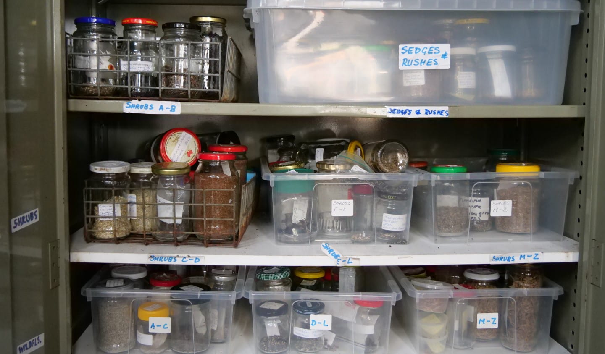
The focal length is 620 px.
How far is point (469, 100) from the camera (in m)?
0.92
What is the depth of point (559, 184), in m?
0.95
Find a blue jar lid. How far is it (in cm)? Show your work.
Position in the image: (94, 20)
Edges: (74, 20), (115, 22)
Span in pixels = √((115 − 74)² + (22 − 20)²) = 41 px
Physical span ≈ 5.9 cm
Depth = focal length × physical span / span in pixels = 620 × 5.9 / 41 = 89.2 cm
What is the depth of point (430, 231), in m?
0.97
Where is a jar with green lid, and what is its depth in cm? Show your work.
Position in the image: (451, 202)
Edges: (449, 164), (452, 236)
Span in pixels = √((452 − 449)² + (236 − 164)²) = 72 px
Physical span ≈ 11.0 cm
Depth = focal length × physical span / span in pixels = 620 × 11.0 / 72 = 94.7 cm
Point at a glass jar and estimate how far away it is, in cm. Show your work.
Position in the image: (217, 197)
Edges: (217, 152), (217, 242)
Span in pixels = 242 − 152 = 90 px
Physical span ≈ 13.1 cm
Depth = focal length × physical span / span in pixels = 620 × 13.1 / 90 = 90.2 cm
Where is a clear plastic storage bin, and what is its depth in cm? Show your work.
Position in the image: (493, 204)
Edges: (412, 207), (566, 202)
Span in pixels = √((566 − 412)² + (207 − 202)²) = 154 px
Physical span ≈ 23.7 cm
Depth = focal length × physical span / span in pixels = 620 × 23.7 / 154 = 95.4 cm
